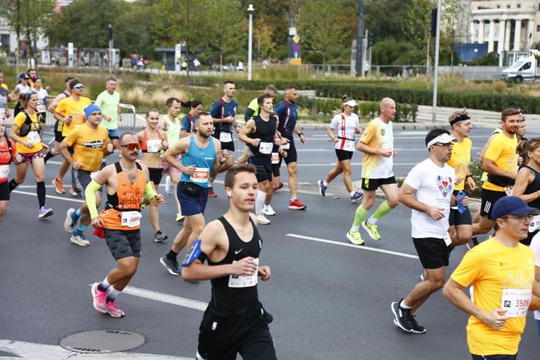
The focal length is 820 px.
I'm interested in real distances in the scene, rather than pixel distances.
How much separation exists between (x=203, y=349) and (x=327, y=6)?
2443 inches

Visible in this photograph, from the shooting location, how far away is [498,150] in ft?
30.7

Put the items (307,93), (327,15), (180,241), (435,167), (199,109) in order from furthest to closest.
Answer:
1. (327,15)
2. (307,93)
3. (199,109)
4. (180,241)
5. (435,167)

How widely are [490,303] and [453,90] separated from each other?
130ft

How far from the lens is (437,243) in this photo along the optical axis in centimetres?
759

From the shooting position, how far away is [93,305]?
333 inches

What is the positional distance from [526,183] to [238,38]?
63.4 metres

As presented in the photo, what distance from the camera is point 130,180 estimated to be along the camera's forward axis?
26.6 feet

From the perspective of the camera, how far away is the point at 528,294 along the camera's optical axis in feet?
17.5

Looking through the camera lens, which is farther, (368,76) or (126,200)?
(368,76)

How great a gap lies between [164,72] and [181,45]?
12.1 metres

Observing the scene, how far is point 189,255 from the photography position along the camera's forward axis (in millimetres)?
5457

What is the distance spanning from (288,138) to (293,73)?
4034 centimetres

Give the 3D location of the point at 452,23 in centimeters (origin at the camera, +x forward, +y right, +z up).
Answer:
(5175, 1151, 987)

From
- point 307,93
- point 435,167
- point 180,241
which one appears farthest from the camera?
point 307,93

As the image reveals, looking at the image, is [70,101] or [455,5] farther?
[455,5]

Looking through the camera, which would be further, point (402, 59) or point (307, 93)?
point (402, 59)

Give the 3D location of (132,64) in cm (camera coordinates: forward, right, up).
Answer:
(7712, -1287, 1081)

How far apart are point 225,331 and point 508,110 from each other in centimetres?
515

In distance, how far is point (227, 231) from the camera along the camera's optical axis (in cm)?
539

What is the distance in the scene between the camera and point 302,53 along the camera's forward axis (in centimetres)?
7850

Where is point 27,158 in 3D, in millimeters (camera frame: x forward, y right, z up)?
(12805, -3785, 336)

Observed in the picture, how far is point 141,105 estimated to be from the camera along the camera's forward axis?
1350 inches
